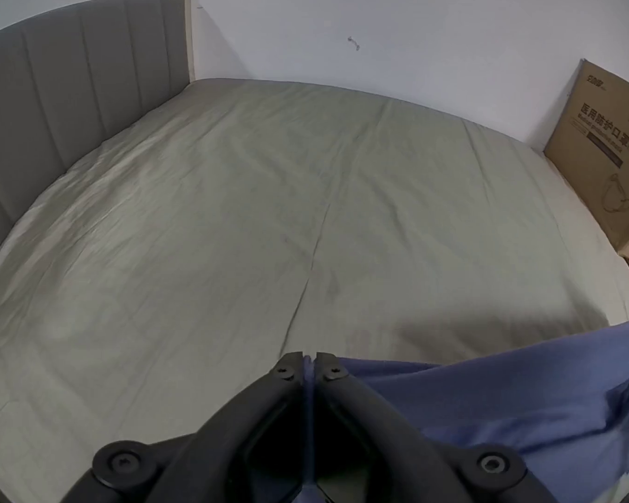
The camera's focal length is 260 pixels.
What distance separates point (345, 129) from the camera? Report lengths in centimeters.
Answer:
54.9 centimeters
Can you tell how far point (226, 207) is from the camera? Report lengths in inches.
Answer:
13.5 inches
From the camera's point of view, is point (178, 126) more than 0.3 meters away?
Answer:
Yes
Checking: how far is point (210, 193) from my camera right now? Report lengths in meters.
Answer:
0.359 meters
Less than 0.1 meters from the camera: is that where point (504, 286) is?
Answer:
No
